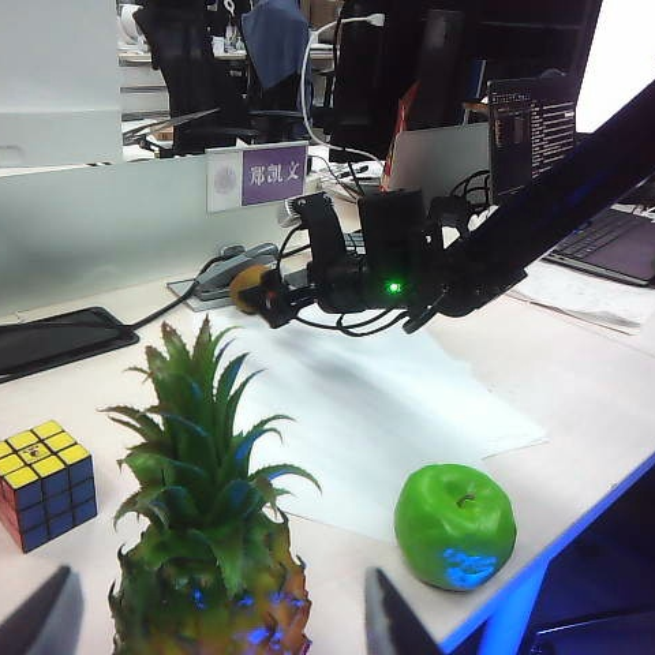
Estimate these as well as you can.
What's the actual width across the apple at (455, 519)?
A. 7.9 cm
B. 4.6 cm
A.
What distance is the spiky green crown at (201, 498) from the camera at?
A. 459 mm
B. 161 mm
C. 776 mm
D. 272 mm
D.
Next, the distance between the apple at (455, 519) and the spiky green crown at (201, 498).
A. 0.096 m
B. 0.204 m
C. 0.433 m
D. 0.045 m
B.
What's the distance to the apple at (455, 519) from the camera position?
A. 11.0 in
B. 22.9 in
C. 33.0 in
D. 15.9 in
D.
